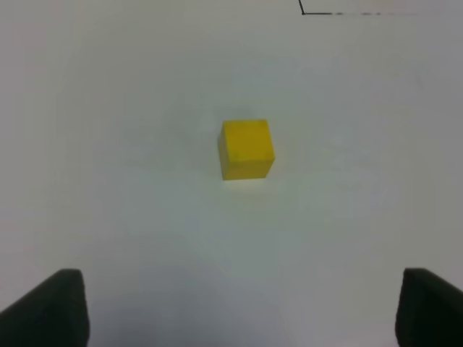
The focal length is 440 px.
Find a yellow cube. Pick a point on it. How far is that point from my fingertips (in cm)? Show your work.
Where the fingertips would meet: at (247, 283), depth ≈ 12.4 cm
Yellow cube: at (247, 153), depth ≈ 35.5 cm
Ahead = object depth - fingertip depth = 35.5 - 12.4 = 23.1 cm
Right of the fingertips ≈ 0.6 cm
Down from the fingertips ≈ -4.9 cm
Distance = sqrt(ahead^2 + right^2 + down^2) = sqrt(23.1^2 + 0.6^2 + (-4.9)^2) = 23.6 cm
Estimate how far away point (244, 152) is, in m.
0.355
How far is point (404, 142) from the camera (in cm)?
43.4
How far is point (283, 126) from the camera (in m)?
0.419
